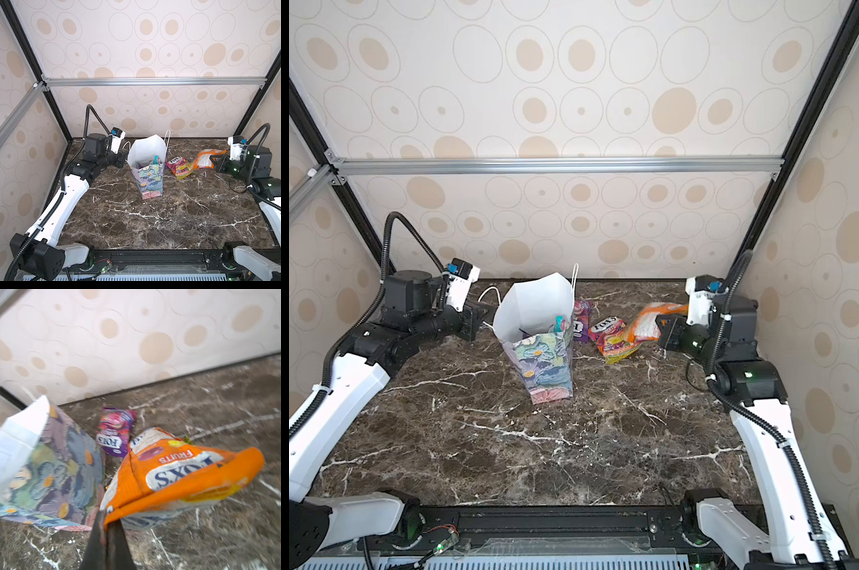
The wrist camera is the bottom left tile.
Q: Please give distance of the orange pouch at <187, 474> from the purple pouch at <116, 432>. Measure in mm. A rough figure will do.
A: 408
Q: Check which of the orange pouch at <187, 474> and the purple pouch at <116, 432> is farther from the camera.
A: purple pouch
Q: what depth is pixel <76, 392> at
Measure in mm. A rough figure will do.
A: 694
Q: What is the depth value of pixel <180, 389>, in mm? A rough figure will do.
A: 537
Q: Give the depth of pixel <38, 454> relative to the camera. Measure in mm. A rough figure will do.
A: 232
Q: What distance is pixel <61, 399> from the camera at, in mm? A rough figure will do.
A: 739
